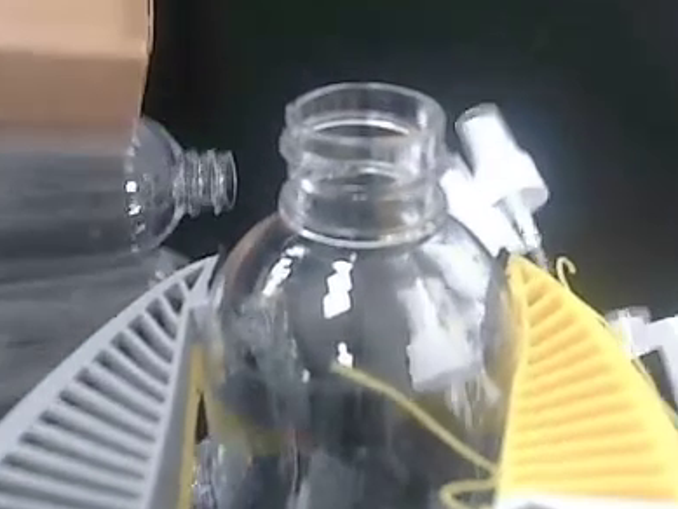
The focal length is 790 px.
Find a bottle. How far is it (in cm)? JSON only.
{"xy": [354, 325], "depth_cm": 10.2}
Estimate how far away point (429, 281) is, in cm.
10.5
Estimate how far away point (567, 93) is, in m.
0.367
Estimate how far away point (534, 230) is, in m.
0.299
